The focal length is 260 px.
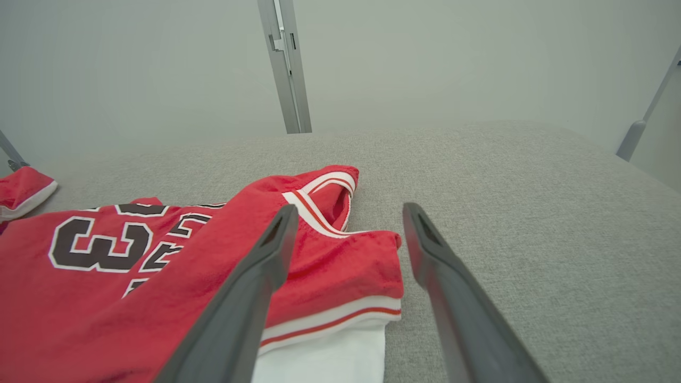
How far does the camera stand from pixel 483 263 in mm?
207

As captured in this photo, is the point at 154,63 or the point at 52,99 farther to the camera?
the point at 52,99

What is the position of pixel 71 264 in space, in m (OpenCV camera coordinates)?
(-0.217, 0.059, 0.204)

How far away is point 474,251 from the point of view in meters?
0.217

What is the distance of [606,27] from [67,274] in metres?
1.049

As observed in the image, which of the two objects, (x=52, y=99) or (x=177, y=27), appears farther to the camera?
(x=52, y=99)

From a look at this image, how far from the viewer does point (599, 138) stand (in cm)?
75.2

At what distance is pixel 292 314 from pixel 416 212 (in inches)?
3.87

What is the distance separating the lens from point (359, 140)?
0.404 metres

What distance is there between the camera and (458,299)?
0.221ft

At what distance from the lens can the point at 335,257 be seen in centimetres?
16.6

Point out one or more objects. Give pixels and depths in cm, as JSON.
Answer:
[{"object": "jersey", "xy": [330, 260], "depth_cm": 16.6}]

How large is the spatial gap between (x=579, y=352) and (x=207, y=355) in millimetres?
215

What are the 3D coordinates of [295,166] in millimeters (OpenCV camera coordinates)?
(-57, -31, 345)

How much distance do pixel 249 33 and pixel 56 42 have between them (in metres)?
0.545

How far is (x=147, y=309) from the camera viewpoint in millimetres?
162

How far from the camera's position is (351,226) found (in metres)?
0.248

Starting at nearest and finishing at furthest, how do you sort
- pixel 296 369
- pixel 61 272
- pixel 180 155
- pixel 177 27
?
pixel 296 369
pixel 61 272
pixel 180 155
pixel 177 27
